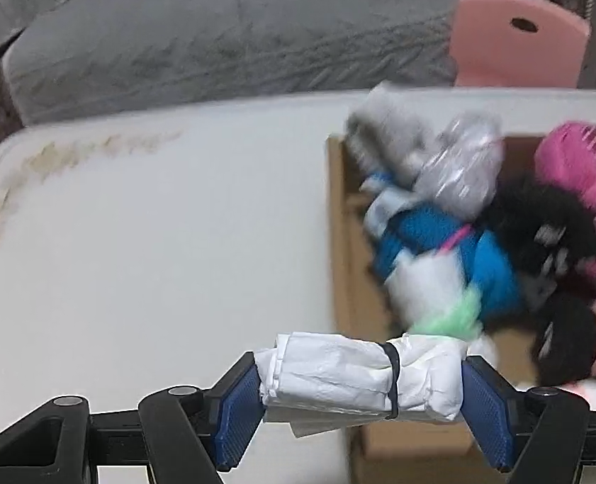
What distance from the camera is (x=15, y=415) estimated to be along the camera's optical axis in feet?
0.823

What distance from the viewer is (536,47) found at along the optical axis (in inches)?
32.65

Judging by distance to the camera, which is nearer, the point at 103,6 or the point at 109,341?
the point at 109,341

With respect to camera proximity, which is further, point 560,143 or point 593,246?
point 560,143

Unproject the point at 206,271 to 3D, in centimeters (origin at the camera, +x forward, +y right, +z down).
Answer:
(32.8, -5.7, 1.8)

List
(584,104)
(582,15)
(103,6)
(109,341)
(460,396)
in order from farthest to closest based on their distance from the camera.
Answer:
1. (103,6)
2. (582,15)
3. (584,104)
4. (109,341)
5. (460,396)

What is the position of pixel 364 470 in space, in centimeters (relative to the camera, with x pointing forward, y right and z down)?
(18.3, 2.3, 8.5)

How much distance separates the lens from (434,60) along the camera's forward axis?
3.532 ft

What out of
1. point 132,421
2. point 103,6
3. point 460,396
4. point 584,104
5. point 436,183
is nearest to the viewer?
point 132,421

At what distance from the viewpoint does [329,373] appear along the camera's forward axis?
13.8 cm

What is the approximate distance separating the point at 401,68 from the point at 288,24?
10.29 inches

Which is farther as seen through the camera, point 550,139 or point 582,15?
point 582,15

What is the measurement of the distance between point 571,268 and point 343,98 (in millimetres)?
328

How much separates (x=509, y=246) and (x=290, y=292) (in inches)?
5.04

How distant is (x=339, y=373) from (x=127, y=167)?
349mm

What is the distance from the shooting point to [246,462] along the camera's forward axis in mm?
226

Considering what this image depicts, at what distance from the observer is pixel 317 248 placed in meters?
0.337

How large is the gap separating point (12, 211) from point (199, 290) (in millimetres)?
210

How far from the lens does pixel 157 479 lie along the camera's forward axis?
7.4 cm

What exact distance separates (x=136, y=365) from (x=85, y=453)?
204 mm

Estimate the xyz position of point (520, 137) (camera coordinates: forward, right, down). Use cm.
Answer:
(33.7, 15.1, -7.3)

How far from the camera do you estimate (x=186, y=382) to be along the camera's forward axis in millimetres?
265

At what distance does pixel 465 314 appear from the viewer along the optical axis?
0.226 metres
